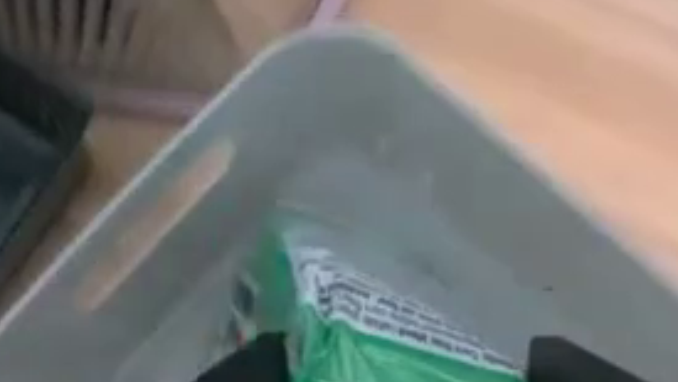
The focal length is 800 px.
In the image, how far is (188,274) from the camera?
0.790 ft

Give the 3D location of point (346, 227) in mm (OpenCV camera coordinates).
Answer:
(2, 12, 249)

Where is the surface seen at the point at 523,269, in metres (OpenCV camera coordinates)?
(0.055, 0.024, 0.236)

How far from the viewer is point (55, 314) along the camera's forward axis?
196 millimetres

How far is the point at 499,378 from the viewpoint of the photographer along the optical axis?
9.0 centimetres

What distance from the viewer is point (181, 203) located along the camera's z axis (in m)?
0.207

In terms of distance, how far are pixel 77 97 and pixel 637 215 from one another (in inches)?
6.87

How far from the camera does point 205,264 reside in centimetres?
24.6

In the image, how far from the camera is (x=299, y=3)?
0.262 meters

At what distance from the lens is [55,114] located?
0.232 meters

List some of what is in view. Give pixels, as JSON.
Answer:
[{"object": "tray wall", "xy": [122, 260]}]

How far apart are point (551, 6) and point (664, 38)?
0.129ft

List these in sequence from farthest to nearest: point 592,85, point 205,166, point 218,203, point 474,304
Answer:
point 592,85
point 474,304
point 218,203
point 205,166

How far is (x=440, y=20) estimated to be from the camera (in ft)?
0.897

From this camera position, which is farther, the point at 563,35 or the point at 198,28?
the point at 563,35

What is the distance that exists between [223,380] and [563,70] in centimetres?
21.1

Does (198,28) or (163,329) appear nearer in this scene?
(198,28)

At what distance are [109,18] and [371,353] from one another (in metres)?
0.167
